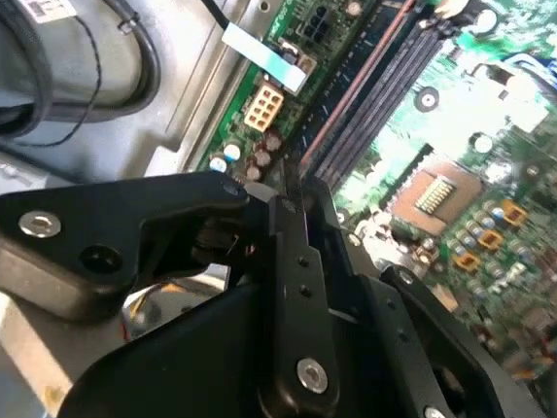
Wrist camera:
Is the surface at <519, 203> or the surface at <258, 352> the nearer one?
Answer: The surface at <258, 352>.
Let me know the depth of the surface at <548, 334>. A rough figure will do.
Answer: 24 cm.
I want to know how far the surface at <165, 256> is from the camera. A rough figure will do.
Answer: 10 cm.
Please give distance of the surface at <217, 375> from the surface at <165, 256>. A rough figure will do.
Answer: 4 cm.
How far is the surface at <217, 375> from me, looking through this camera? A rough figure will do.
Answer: 6 cm.
